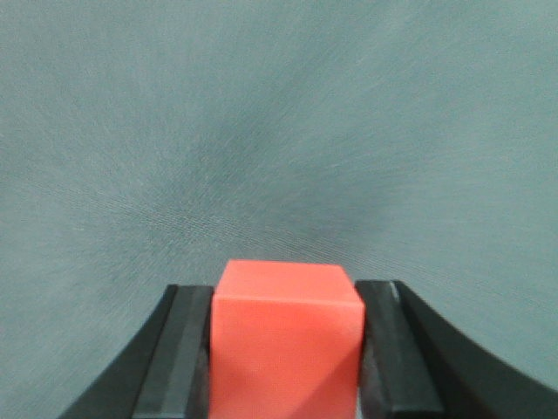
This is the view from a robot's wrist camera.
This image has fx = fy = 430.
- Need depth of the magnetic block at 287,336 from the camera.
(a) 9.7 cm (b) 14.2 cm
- (a) 9.7 cm
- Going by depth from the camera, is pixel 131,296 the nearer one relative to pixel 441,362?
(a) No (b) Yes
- (a) No
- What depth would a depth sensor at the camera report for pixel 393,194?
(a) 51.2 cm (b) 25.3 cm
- (b) 25.3 cm
